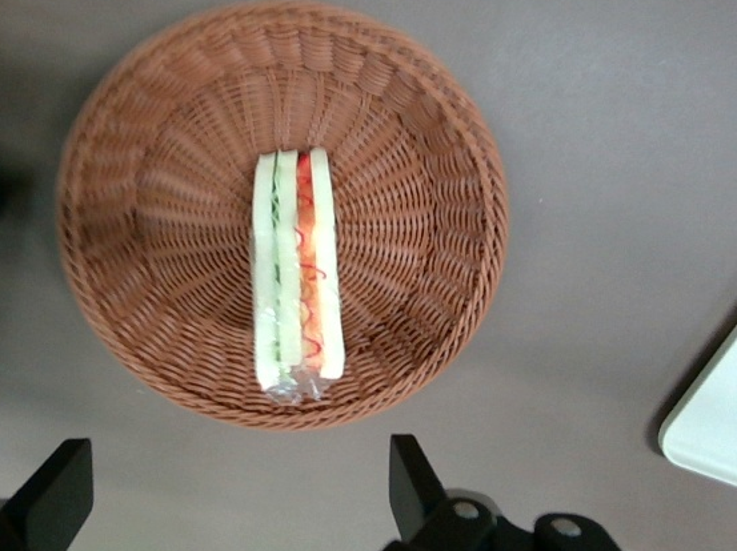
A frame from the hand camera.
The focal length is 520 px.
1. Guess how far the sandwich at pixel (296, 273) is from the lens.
30.4 centimeters
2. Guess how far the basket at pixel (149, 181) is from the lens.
36.5 centimeters
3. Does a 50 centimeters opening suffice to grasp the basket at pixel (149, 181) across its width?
yep
